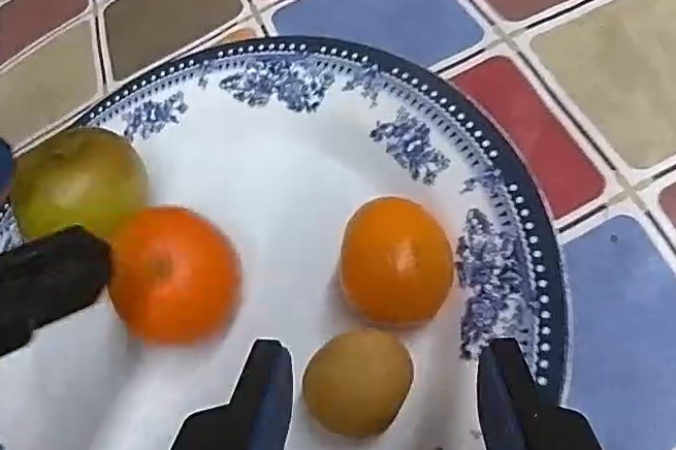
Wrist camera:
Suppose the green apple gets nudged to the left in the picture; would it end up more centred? No
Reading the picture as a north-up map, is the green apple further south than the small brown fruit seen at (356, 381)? No
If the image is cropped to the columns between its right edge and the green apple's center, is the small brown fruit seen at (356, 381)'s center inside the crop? Yes
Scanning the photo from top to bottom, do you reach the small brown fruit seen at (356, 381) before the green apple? No
